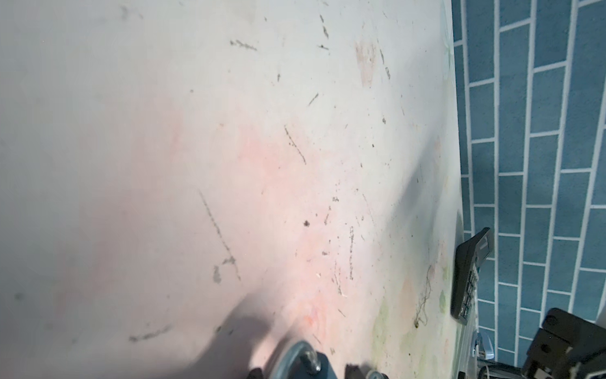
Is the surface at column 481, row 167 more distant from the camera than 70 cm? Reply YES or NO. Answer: NO
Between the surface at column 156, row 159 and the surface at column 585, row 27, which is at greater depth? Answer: the surface at column 585, row 27
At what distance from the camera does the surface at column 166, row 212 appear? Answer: roughly 7.2 cm
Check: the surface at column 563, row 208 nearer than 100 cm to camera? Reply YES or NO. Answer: YES
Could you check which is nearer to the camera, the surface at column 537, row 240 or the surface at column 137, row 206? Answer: the surface at column 137, row 206
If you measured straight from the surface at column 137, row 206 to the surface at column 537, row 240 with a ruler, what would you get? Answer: roughly 67.7 cm
